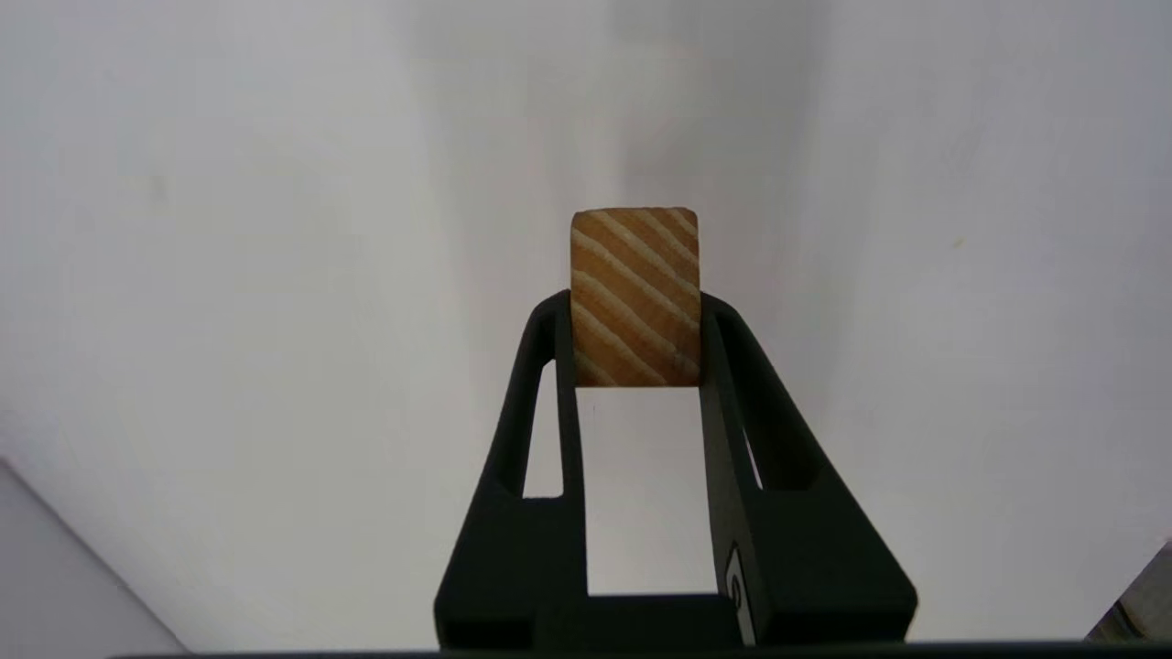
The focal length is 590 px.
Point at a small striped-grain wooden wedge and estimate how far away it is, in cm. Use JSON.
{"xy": [636, 298], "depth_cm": 11.6}
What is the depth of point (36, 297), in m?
0.250
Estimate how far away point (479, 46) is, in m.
0.181
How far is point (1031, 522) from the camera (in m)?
0.303
